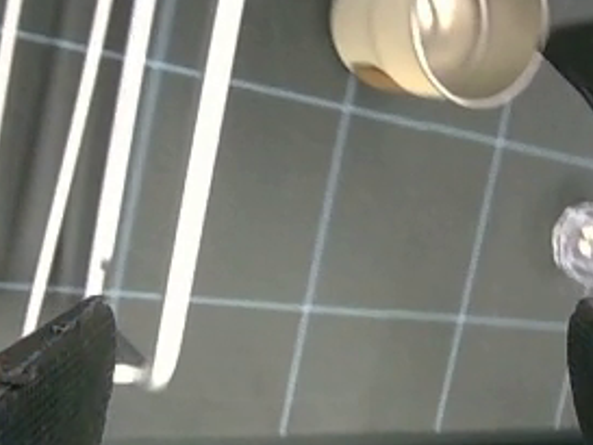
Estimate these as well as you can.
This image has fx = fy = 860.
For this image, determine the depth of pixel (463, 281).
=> 50.7 centimeters
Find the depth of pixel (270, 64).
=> 42.4 centimeters
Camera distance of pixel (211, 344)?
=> 43.6 centimeters
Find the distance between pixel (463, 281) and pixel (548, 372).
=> 10.5 centimeters
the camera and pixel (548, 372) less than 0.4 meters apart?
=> no
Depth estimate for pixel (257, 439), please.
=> 46.1 centimeters
